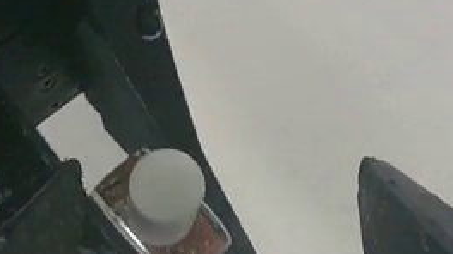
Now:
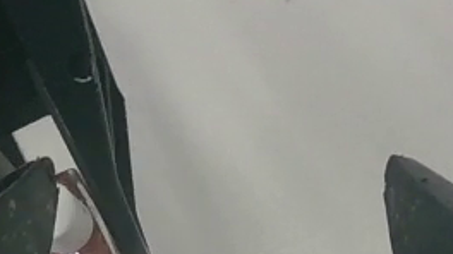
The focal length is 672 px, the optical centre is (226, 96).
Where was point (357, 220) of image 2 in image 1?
[315, 204]
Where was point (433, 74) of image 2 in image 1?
[370, 51]
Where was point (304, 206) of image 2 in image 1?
[260, 195]
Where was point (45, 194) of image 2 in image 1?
on the gripper
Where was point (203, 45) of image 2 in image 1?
hidden
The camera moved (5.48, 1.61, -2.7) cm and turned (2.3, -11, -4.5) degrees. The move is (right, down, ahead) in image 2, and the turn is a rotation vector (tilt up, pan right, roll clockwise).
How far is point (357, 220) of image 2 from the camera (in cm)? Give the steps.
Same point in image 1: (315, 204)
Lens distortion: small
With the camera's turn undone = (315, 204) rotated by (-2.3, 11, 4.5) degrees = (442, 250)
Disparity in x = 442 - 357 = 85 px
Pixels from centre = 442 - 226 = 216 px
Depth = (focal length * move right - pixels from centre * move ahead) / disparity = (672 * 5.48 - 216 * (-2.7)) / 85 = (3682.56 - (-583.2)) / 85 = 4265.76 / 85 = 50.2 cm
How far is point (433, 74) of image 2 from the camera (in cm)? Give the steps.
Same point in image 1: (370, 51)
Lens distortion: small
With the camera's turn undone = (370, 51) rotated by (-2.3, 11, 4.5) degrees = (514, 94)
Disparity in x = 514 - 433 = 81 px
Pixels from centre = 514 - 226 = 288 px
Depth = (focal length * move right - pixels from centre * move ahead) / disparity = (672 * 5.48 - 288 * (-2.7)) / 81 = (3682.56 - (-777.6)) / 81 = 4460.16 / 81 = 55.1 cm
